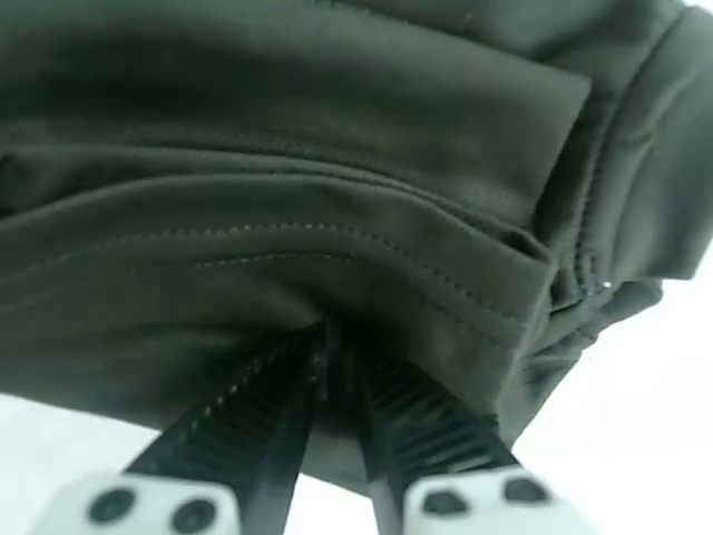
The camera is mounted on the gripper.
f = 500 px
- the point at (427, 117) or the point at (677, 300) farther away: The point at (677, 300).
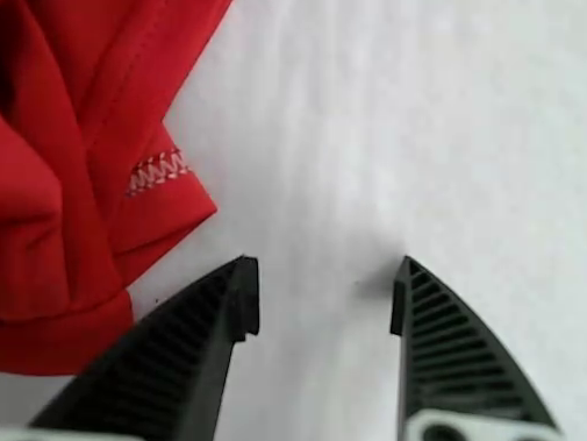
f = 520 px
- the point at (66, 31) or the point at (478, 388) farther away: The point at (66, 31).
